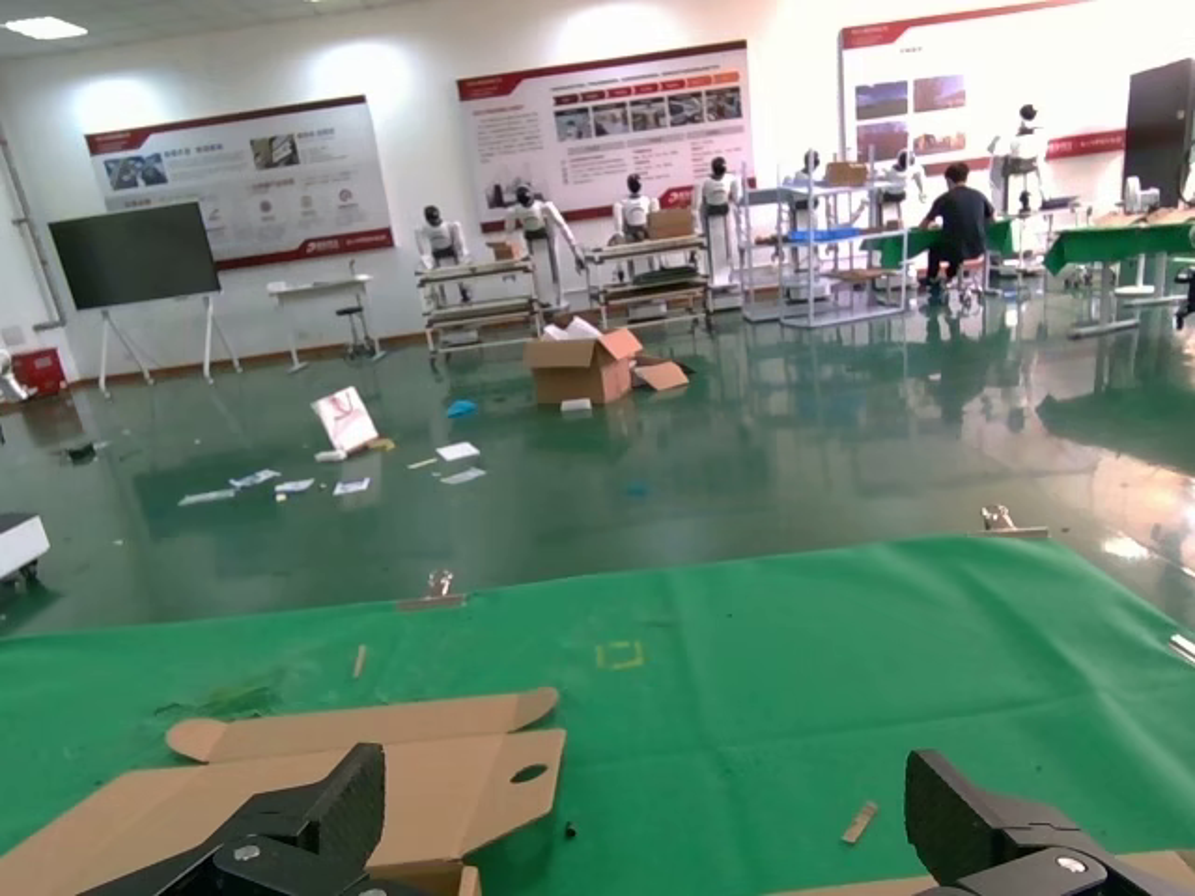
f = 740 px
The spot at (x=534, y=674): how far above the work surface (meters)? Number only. 0.000
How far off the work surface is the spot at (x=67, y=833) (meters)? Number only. 0.041
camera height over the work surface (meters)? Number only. 0.364
